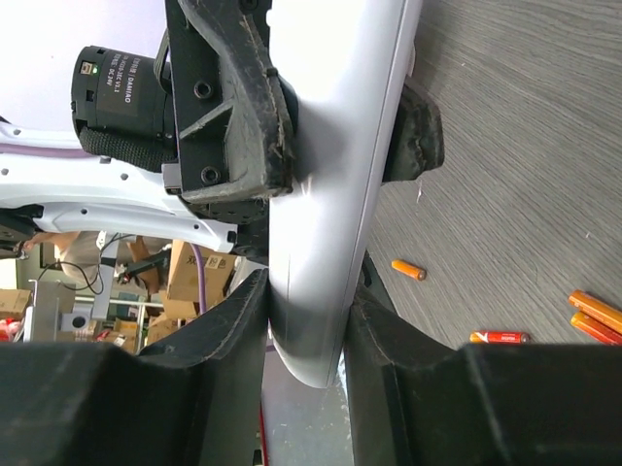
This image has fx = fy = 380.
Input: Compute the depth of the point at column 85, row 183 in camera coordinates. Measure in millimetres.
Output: 303 millimetres
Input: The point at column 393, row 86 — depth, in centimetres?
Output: 6.9 centimetres
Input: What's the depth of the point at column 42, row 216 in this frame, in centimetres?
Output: 36.5 centimetres
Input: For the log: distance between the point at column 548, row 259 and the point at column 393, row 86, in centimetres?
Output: 23.5 centimetres
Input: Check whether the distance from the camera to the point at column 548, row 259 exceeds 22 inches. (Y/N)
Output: N
